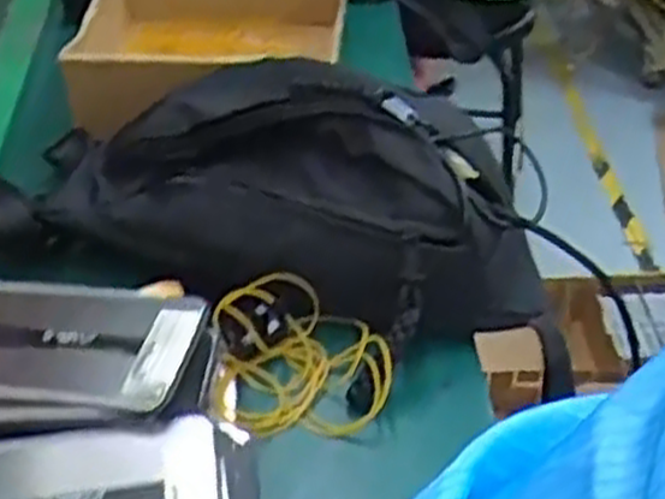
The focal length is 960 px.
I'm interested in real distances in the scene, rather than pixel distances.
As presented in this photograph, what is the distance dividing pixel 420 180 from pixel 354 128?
54 millimetres

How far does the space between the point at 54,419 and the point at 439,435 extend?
0.195 metres

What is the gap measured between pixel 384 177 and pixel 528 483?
253 mm

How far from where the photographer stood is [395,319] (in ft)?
1.691

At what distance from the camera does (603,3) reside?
6.880 feet

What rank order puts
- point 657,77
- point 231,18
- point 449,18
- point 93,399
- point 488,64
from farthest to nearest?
point 657,77
point 488,64
point 449,18
point 231,18
point 93,399

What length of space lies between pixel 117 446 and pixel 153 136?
0.677 feet

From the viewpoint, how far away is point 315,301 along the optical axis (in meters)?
0.544

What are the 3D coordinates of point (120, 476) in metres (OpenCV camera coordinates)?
(-0.104, 0.112, 0.479)

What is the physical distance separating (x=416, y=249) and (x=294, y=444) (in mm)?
121

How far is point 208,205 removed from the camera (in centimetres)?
56.7

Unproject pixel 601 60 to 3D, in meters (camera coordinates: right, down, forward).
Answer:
(0.604, -0.423, 2.129)

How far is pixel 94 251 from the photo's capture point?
0.583 metres

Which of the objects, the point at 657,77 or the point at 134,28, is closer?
the point at 134,28

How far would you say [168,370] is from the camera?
45.1 centimetres

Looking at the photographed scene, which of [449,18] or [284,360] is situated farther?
[449,18]

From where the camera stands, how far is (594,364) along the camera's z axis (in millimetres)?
1287

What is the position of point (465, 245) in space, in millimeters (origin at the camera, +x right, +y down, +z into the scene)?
(72, -2, 518)

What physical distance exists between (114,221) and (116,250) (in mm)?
17

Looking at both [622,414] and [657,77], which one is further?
[657,77]

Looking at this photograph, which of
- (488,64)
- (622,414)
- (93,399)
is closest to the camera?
(622,414)

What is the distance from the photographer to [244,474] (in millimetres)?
450

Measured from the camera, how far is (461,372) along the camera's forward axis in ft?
1.744
